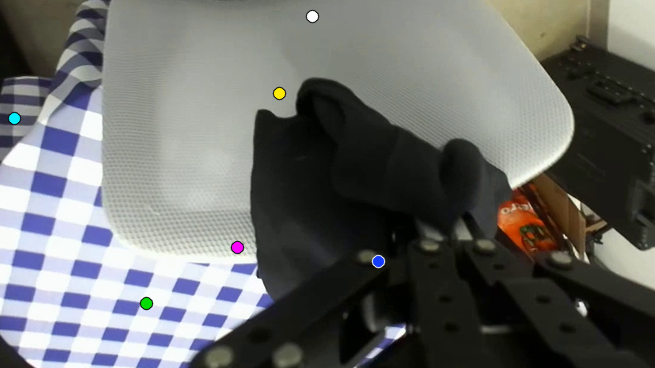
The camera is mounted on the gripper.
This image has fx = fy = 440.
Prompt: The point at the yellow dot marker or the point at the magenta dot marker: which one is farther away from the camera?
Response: The point at the yellow dot marker.

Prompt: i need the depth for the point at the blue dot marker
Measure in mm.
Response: 120mm.

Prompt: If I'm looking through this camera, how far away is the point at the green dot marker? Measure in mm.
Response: 857mm.

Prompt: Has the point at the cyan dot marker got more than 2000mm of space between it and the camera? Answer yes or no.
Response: No.

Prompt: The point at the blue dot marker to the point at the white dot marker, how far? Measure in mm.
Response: 566mm.

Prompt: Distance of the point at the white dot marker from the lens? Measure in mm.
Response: 622mm.

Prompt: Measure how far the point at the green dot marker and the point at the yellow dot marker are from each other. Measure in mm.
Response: 569mm.

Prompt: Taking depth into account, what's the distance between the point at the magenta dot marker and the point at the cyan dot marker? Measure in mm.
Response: 615mm.

